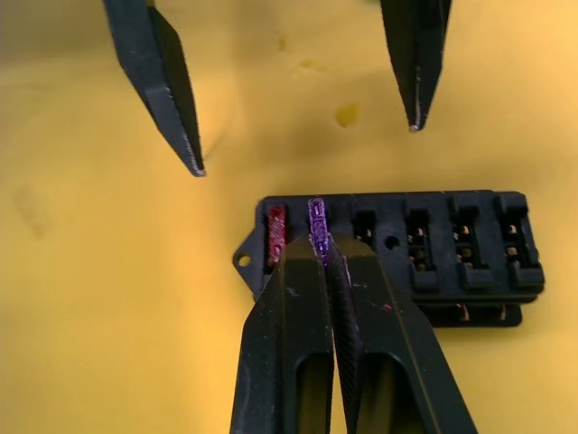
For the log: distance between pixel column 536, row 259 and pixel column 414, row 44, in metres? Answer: 0.074 m.
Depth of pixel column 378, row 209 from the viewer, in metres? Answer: 0.116 m.
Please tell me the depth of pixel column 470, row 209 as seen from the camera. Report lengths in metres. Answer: 0.111 m.
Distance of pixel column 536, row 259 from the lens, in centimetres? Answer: 10.5 cm.
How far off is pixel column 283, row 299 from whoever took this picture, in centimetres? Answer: 6.7 cm.
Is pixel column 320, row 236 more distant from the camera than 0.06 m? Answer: Yep.
